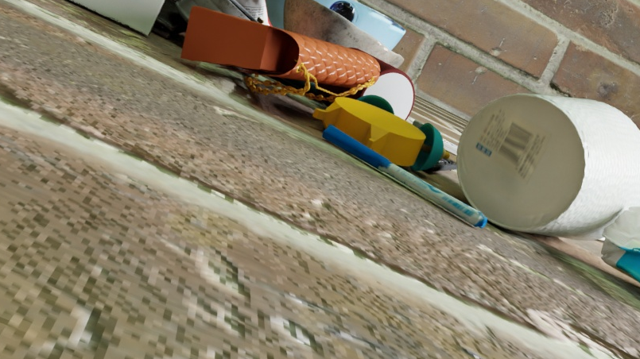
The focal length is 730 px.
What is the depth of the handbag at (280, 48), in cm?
64.9
